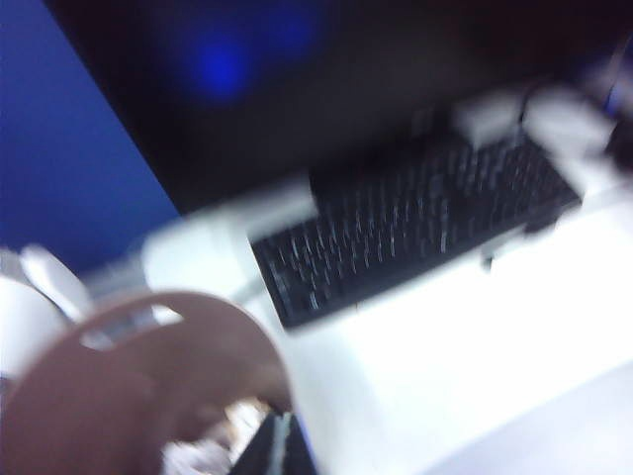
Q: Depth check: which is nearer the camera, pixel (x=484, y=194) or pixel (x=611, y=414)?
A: pixel (x=611, y=414)
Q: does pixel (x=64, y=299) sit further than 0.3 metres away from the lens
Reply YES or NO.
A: YES
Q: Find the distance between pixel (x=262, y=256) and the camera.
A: approximately 0.606 metres
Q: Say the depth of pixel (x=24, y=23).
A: approximately 0.432 metres
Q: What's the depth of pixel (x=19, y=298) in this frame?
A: approximately 0.429 metres
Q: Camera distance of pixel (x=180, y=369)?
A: approximately 0.403 metres
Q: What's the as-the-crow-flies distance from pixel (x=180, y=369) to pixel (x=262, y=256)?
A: approximately 0.227 metres
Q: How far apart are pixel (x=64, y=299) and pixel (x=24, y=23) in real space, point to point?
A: approximately 0.276 metres
